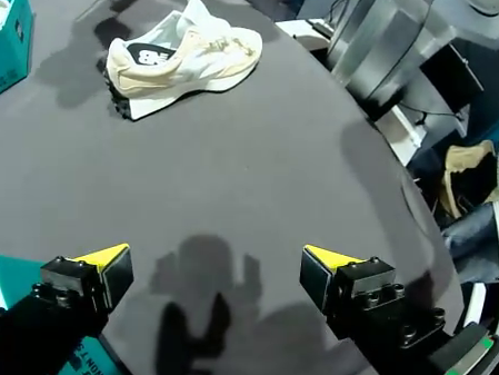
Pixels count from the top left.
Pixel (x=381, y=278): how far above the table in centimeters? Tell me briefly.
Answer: Measured up from the table, pixel (x=381, y=278) is at 23.5 centimetres.
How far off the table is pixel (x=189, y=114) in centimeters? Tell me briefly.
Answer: Measured up from the table, pixel (x=189, y=114) is at 0.0 centimetres.
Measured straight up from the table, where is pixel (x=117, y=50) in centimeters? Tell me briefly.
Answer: Measured up from the table, pixel (x=117, y=50) is at 11.4 centimetres.
